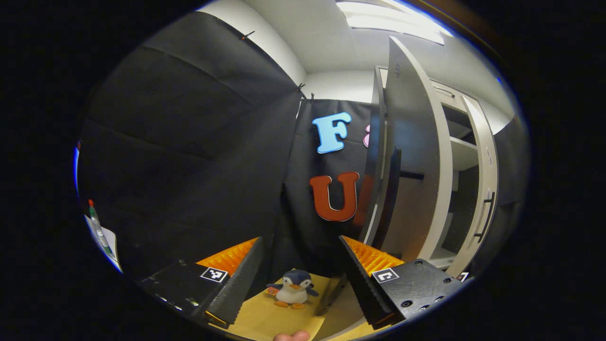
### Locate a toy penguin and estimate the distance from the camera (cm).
(293, 289), 37.7 cm

